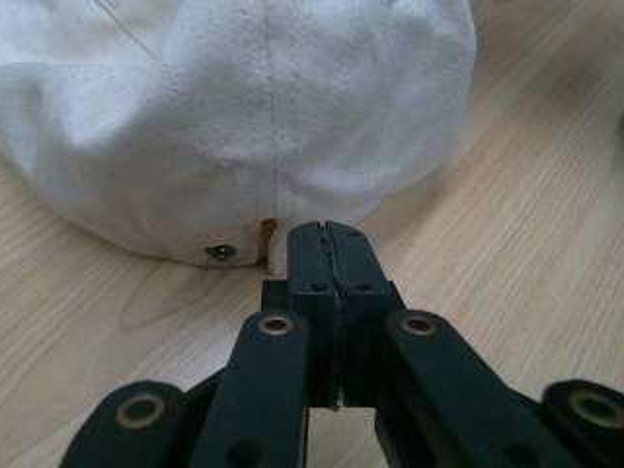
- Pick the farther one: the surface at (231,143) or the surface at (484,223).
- The surface at (484,223).
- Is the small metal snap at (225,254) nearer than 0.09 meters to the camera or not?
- No.
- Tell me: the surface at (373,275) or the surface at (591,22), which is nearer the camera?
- The surface at (373,275).
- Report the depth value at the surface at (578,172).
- Around 0.196 meters.
